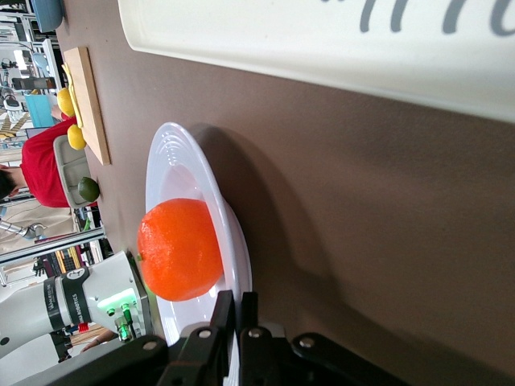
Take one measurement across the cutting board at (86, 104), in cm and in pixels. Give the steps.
Actual span ≈ 23.7 cm
Opposite edges: (74, 48), (99, 160)
Apparent span = √((99 - 74)² + (160 - 48)²) = 115 px
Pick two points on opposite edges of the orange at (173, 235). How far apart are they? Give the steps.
Actual span ≈ 6.4 cm
Opposite edges: (165, 201), (190, 298)
Apparent span = √((190 - 165)² + (298 - 201)²) = 100 px
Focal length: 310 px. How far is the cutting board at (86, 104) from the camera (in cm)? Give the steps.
Distance = focal length · actual span / apparent span = 310 · 23.7 / 115 = 63.9 cm
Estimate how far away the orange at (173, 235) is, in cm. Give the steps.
Distance = focal length · actual span / apparent span = 310 · 6.4 / 100 = 19.8 cm
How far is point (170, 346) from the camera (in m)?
0.117
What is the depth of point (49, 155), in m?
1.631
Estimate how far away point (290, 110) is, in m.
0.151
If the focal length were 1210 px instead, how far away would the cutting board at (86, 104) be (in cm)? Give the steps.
Distance = focal length · actual span / apparent span = 1210 · 23.7 / 115 = 249.4 cm
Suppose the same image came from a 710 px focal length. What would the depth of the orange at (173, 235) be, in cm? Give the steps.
Distance = focal length · actual span / apparent span = 710 · 6.4 / 100 = 45.4 cm
